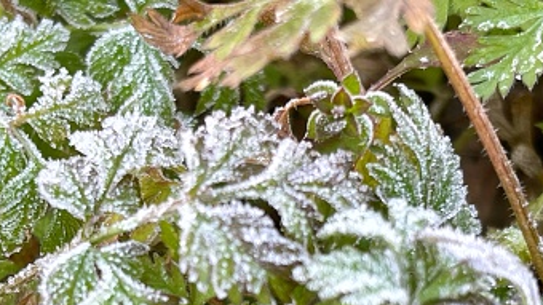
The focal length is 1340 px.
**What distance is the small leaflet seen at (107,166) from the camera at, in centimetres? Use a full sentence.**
Along the camera's viewing axis, the small leaflet seen at (107,166) is 22.3 centimetres out.

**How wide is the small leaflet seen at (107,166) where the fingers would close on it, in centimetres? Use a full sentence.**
A grasp on the small leaflet seen at (107,166) requires a jaw opening of about 1.6 centimetres.

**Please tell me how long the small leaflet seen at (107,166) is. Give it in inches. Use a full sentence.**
From one end to the other, the small leaflet seen at (107,166) is roughly 0.9 inches.

